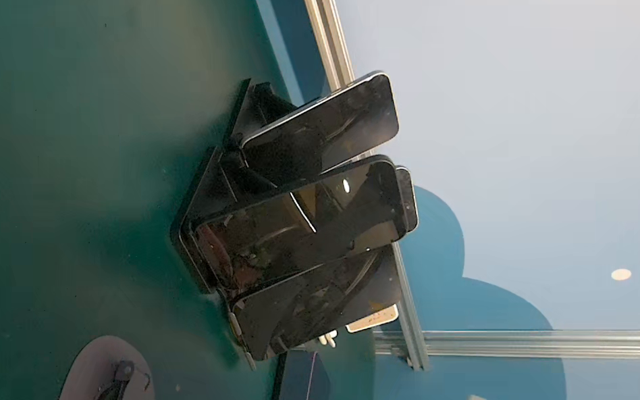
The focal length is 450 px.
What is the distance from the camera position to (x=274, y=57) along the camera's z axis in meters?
0.60

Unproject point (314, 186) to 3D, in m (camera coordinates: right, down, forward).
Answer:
(-0.006, -0.007, 0.307)

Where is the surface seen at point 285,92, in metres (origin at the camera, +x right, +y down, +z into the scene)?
(-0.051, -0.135, 0.621)

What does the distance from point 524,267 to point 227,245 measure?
2.357ft

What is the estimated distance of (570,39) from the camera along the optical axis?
0.64 m

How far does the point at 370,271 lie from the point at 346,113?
0.13 metres

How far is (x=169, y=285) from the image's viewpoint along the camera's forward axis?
12.09 inches

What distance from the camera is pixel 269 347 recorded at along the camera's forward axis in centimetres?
39.6

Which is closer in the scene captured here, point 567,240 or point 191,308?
point 191,308

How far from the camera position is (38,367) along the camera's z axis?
19.4cm

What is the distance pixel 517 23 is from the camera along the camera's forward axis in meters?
0.63

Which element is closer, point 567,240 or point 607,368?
point 567,240

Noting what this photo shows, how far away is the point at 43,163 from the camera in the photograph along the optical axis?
208mm

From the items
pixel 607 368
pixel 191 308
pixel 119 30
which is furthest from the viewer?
pixel 607 368

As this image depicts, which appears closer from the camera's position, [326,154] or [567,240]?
[326,154]

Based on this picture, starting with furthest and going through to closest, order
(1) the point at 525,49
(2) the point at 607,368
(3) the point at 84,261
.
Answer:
(2) the point at 607,368
(1) the point at 525,49
(3) the point at 84,261

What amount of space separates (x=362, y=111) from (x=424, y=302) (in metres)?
0.65

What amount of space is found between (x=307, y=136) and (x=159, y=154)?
5.95 inches

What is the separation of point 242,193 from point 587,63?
482 millimetres

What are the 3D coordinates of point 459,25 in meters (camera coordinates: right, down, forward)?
(0.162, -0.203, 0.627)

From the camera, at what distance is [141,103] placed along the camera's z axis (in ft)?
0.98

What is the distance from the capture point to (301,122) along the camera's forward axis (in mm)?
411

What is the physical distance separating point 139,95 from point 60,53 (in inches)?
2.89
